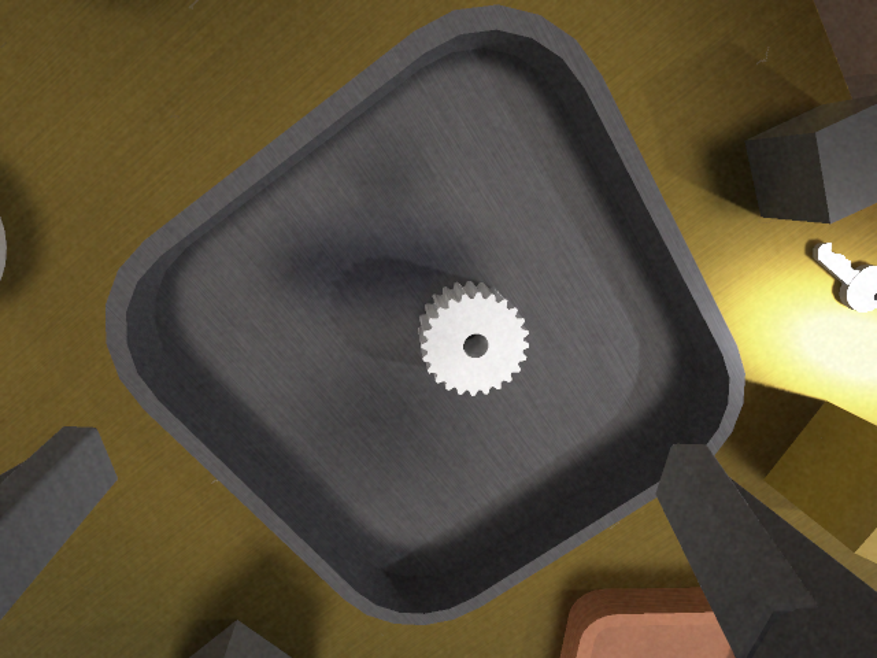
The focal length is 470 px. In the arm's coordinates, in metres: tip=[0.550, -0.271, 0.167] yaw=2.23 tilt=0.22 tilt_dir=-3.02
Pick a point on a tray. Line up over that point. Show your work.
Tray: pixel (351, 281)
Going straight down, the gripper lands at: (387, 306)
Offset right in the image ≈ -0.013 m
Offset up in the image ≈ 0.009 m
Image right, in the arm's axes = (cos(yaw), sin(yaw)) = (cos(2.23), sin(2.23)) = (-0.612, 0.790)
Image up, in the arm's axes = (-sin(yaw), cos(yaw)) = (-0.790, -0.612)
Move = offset right × image right + offset up × image up = -0.013 × (-0.612, 0.790) + 0.009 × (-0.790, -0.612) = (0.001, -0.016) m
Goal = tip + move = (0.550, -0.271) + (0.001, -0.016) = (0.551, -0.287) m
Length of the move = √(0.001² + (-0.016)²) = 0.016 m
Lined up to begin with (within 0.02 m)? 0.016 < 0.02, so yes
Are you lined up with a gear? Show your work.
Gear: pixel (480, 351)
Going straight down, the gripper lands at: (387, 306)
Offset right in the image ≈ 0.035 m
Offset up in the image ≈ -0.013 m
Image right, in the arm's axes = (cos(yaw), sin(yaw)) = (cos(2.23), sin(2.23)) = (-0.612, 0.790)
Image up, in the arm's axes = (-sin(yaw), cos(yaw)) = (-0.790, -0.612)
Move = offset right × image right + offset up × image up = 0.035 × (-0.612, 0.790) + (-0.013) × (-0.790, -0.612) = (-0.011, 0.036) m
Goal = tip + move = (0.550, -0.271) + (-0.011, 0.036) = (0.539, -0.235) m
Length of the move = √((-0.011)² + 0.036²) = 0.038 m
Lined up (within 0.02 m)? 0.038 ≥ 0.02, so no
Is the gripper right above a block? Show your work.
Block: pixel (817, 163)
Going straight down, the gripper lands at: (387, 306)
Offset right in the image ≈ 0.143 m
Offset up in the image ≈ 0.055 m
Image right, in the arm's axes = (cos(yaw), sin(yaw)) = (cos(2.23), sin(2.23)) = (-0.612, 0.790)
Image up, in the arm's axes = (-sin(yaw), cos(yaw)) = (-0.790, -0.612)
Move = offset right × image right + offset up × image up = 0.143 × (-0.612, 0.790) + 0.055 × (-0.790, -0.612) = (-0.131, 0.079) m
Goal = tip + move = (0.550, -0.271) + (-0.131, 0.079) = (0.419, -0.192) m
Length of the move = √((-0.131)² + 0.079²) = 0.153 m
Lined up (within 0.02 m)? 0.153 ≥ 0.02, so no
